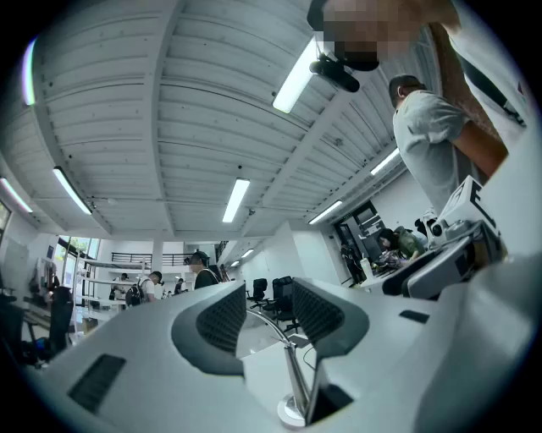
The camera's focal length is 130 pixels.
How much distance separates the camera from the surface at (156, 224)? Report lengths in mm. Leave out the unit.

2507

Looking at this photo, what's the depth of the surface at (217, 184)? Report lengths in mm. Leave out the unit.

2208

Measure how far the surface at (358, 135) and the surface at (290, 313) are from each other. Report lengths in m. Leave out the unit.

3.804

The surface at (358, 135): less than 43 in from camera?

no

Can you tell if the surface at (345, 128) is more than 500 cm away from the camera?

no

